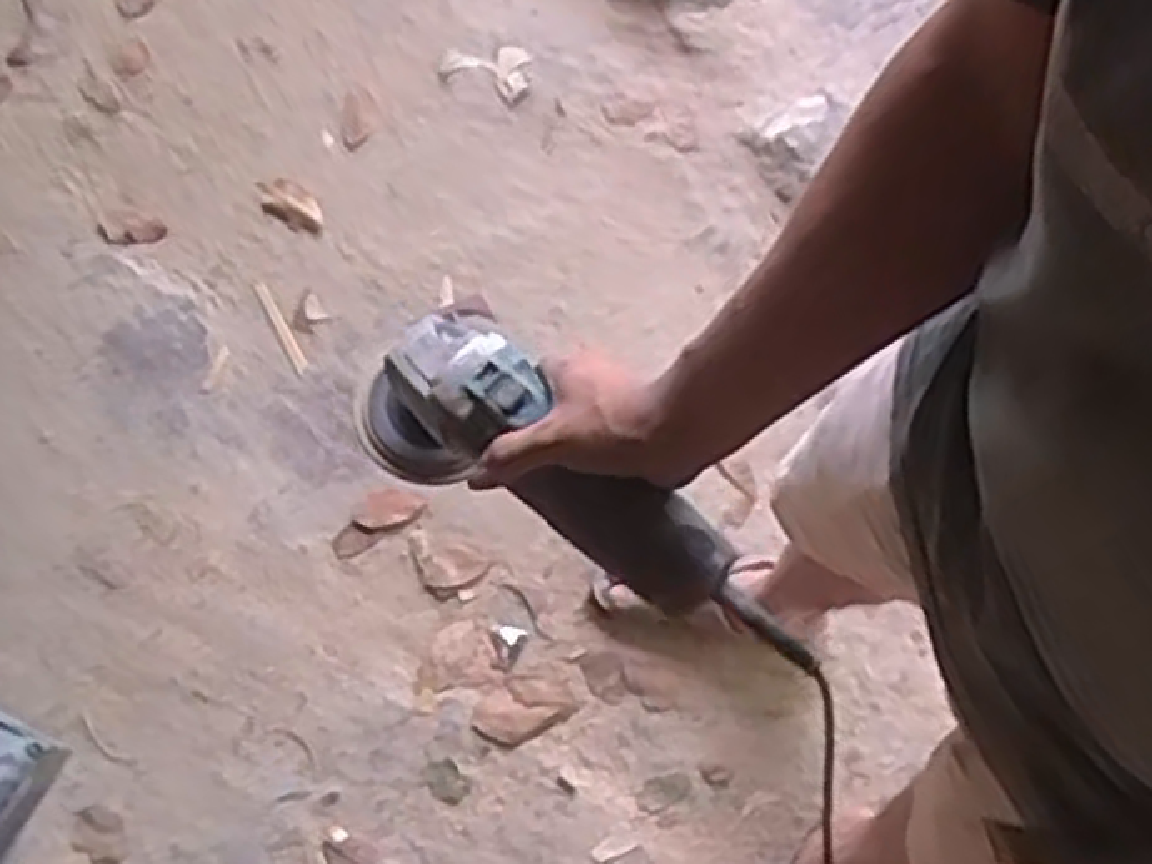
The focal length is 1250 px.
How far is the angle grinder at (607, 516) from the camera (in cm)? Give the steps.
Endpoints: (362, 426), (815, 657)
Physical size ≈ 31.1 cm
Size in pixels = sqrt((815 - 362)^2 + (657 - 426)^2) = 508 px
Depth = focal length * physical size / size in pixels = 1250 * 31.1 / 508 = 76.5 cm
